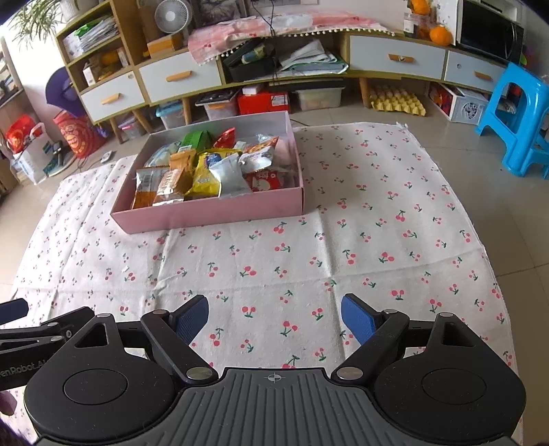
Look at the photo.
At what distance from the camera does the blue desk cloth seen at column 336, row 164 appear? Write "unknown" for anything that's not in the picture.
unknown
How far from the camera would you say the spot at column 443, row 270 is?
about 0.237 m
Find the distance between the silver pouch seen at column 228, row 175 and the camera. Write "unknown" for anything that's not in the picture.
about 0.275 m
